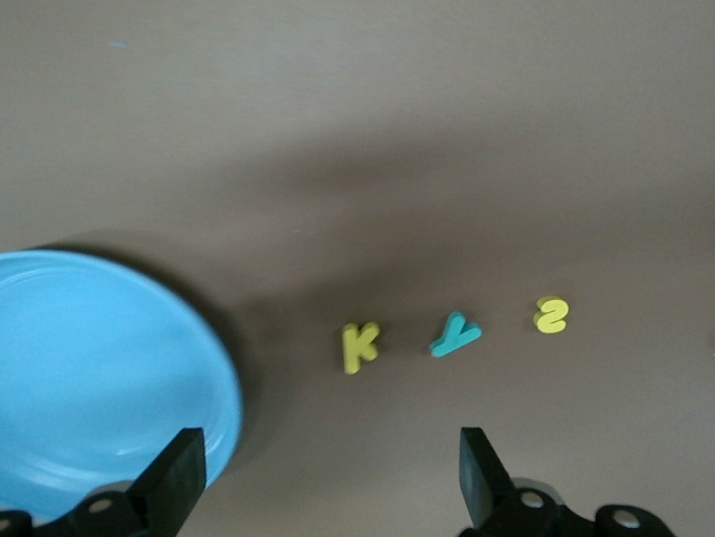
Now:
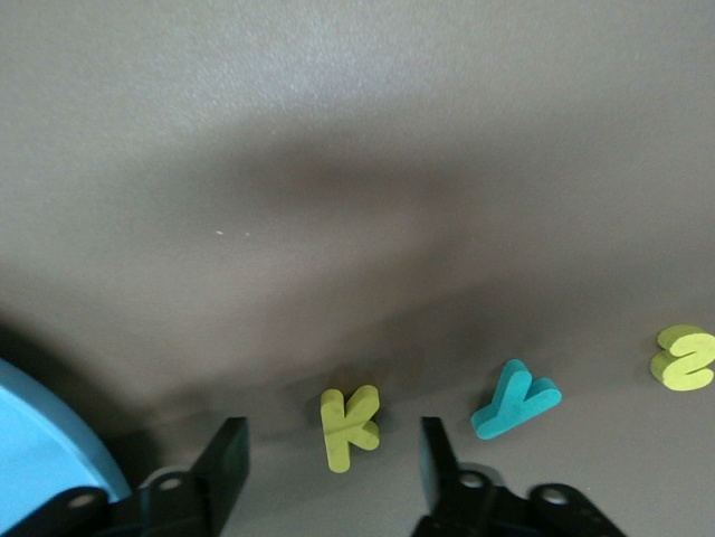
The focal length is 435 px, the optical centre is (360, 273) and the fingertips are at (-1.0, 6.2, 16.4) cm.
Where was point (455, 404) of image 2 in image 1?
[421, 335]
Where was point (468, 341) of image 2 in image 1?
[430, 298]
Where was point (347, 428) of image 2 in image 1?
[357, 346]
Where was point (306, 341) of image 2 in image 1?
[338, 293]
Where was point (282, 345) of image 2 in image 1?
[321, 289]
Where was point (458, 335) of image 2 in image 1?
[424, 294]
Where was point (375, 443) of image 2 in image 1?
[375, 356]
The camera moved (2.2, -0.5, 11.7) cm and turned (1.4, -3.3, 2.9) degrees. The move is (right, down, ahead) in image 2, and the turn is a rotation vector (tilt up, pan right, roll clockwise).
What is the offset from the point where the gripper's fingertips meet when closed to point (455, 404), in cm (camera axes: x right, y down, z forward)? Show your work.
Same point in image 1: (421, 335)
Lens distortion: small
Without the rotation = (421, 335) rotated by (-1.4, 3.3, -2.9) degrees = (450, 343)
Disparity in y = 343 - 404 = -61 px
Pixels from centre = 343 - 273 = 70 px
Depth = (focal length * move down - pixels from centre * move ahead) / disparity = (435 * (-0.5) - 70 * 11.7) / (-61) = (-217.5 - 819) / (-61) = -1036.5 / (-61) = 17.0 cm
Right of the camera = (x - centre x) * depth / focal length = (455 - 360) * 17.0 / 435 = 3.7 cm
Down from the camera = (y - centre y) * depth / focal length = (404 - 273) * 17.0 / 435 = 5.1 cm
From the fingertips = (right, down, depth) - fingertips = (3.7, 5.1, 17.0) - (-1.0, 6.2, 16.4) = (4.7, -1.1, 0.6) cm
Between the fingers? maybe
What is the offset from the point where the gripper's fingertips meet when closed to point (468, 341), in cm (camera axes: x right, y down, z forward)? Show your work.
Same point in image 1: (430, 298)
Lens distortion: small
Without the rotation = (430, 298) rotated by (-1.4, 3.3, -2.9) degrees = (458, 305)
Disparity in y = 305 - 341 = -36 px
Pixels from centre = 305 - 273 = 32 px
Depth = (focal length * move down - pixels from centre * move ahead) / disparity = (435 * (-0.5) - 32 * 11.7) / (-36) = (-217.5 - 374.4) / (-36) = -591.9 / (-36) = 16.4 cm
Right of the camera = (x - centre x) * depth / focal length = (468 - 360) * 16.4 / 435 = 4.1 cm
Down from the camera = (y - centre y) * depth / focal length = (341 - 273) * 16.4 / 435 = 2.6 cm
From the fingertips = (right, down, depth) - fingertips = (4.1, 2.6, 16.4) - (-1.0, 6.2, 16.4) = (5.1, -3.6, 0.0) cm
Between the fingers? no
